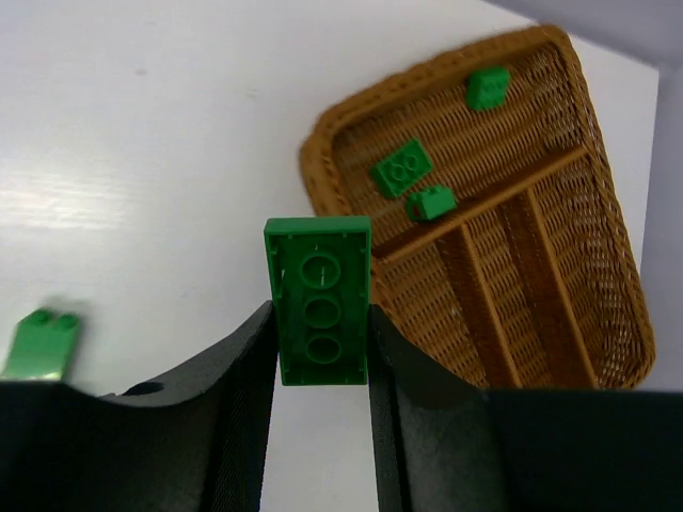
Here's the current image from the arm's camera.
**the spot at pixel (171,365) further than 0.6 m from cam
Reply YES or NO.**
NO.

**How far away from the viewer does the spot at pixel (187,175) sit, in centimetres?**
32.1

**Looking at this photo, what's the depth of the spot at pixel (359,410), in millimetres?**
393

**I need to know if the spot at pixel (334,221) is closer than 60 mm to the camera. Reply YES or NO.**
NO.

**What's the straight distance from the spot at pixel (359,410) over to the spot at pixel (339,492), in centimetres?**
7.9

